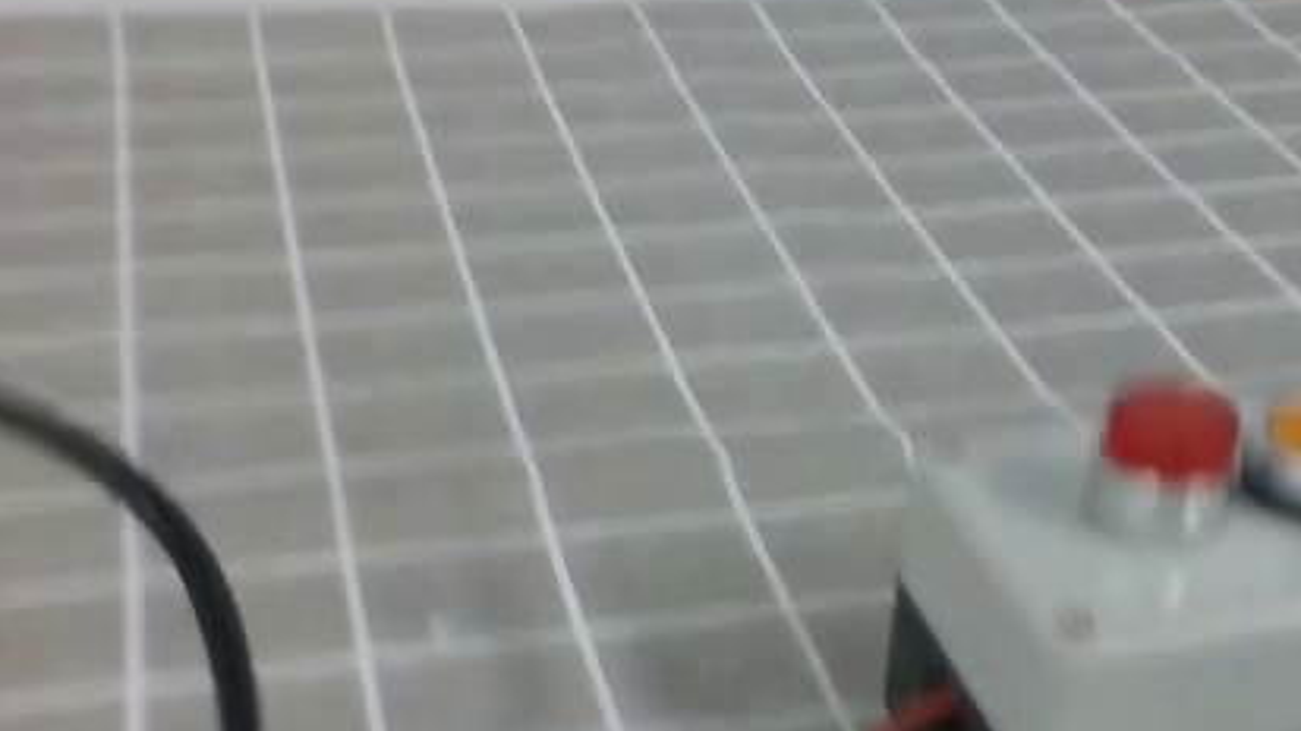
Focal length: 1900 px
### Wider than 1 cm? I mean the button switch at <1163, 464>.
Yes.

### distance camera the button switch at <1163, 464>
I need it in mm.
Depth: 338 mm.

